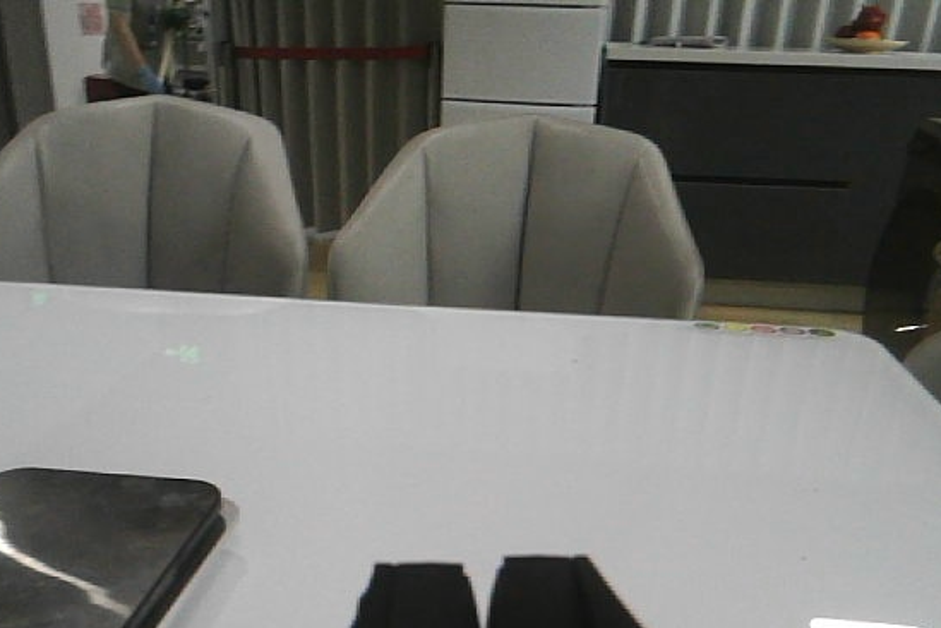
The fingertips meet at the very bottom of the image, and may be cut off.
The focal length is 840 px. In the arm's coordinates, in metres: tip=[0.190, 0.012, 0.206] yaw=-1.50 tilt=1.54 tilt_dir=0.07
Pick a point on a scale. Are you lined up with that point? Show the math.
Scale: pixel (53, 570)
Where the gripper would land if it went straight down: (484, 623)
Error right in the image ≈ -0.197 m
Error up in the image ≈ 0.239 m
Image right, in the arm's axes = (cos(yaw), sin(yaw)) = (cos(-1.50), sin(-1.50)) = (0.071, -0.997)
Image up, in the arm's axes = (-sin(yaw), cos(yaw)) = (0.997, 0.071)
Move = error right * image right + error up * image up = -0.197 * (0.071, -0.997) + 0.239 * (0.997, 0.071) = (0.224, 0.213) m
New position = tip + move = (0.190, 0.012) + (0.224, 0.213) = (0.414, 0.225) m
Length of the move = sqrt(0.224^2 + 0.213^2) = 0.309 m
Lined up (within 0.02 m)? 0.309 >= 0.02, so no
